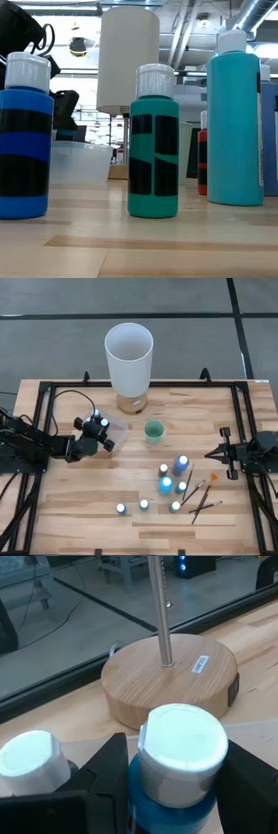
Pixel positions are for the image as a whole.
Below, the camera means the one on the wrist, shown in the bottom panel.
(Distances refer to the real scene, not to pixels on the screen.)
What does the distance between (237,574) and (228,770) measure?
3727 mm

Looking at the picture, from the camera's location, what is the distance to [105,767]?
0.08 m

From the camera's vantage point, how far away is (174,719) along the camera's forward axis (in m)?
0.09

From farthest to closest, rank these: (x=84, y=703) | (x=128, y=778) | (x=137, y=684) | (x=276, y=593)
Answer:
(x=276, y=593) > (x=84, y=703) > (x=137, y=684) > (x=128, y=778)

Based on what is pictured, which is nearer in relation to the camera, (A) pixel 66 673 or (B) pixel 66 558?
(A) pixel 66 673

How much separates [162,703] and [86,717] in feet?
0.30

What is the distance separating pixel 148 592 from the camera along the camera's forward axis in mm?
3318

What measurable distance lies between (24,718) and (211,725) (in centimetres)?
27.3

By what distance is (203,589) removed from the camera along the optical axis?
3.08 m

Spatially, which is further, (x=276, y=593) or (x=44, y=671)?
(x=44, y=671)

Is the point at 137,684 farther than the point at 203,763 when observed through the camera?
Yes

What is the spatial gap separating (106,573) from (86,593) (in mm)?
515

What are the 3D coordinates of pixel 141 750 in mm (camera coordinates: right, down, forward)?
(1, 17, 86)

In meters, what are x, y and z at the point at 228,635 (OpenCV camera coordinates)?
(0.126, -0.083, 0.391)

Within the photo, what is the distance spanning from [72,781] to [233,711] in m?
0.23

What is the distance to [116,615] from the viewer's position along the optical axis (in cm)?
290.6

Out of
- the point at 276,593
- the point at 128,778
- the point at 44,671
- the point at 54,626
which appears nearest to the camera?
the point at 128,778

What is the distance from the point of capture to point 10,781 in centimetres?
12.1

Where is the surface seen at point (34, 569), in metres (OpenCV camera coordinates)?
(-1.004, -1.212, 2.805)

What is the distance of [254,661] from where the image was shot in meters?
0.33

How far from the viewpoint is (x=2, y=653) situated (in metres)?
2.59

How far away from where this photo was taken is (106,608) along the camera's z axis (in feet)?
10.21

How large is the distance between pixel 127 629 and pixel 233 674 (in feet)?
7.81
